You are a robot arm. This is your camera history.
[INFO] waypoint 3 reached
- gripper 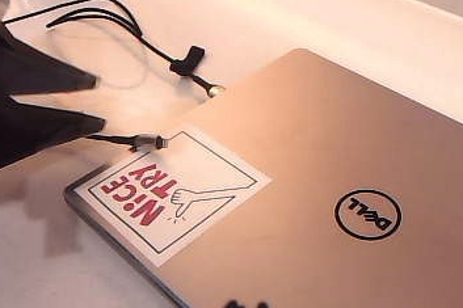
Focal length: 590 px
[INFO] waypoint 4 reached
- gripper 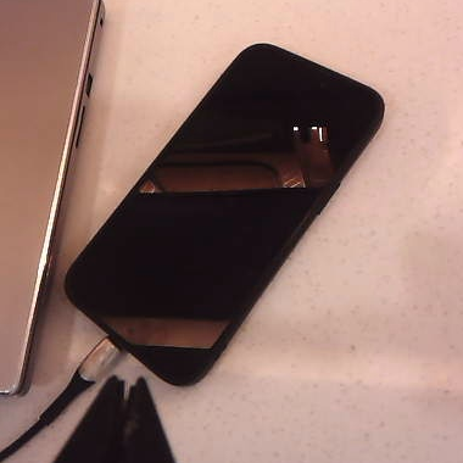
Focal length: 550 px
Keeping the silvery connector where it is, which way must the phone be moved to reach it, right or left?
Left
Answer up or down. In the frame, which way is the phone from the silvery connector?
Up
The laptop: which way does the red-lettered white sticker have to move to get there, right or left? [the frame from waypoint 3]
Right
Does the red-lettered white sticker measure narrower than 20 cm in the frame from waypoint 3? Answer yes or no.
Yes
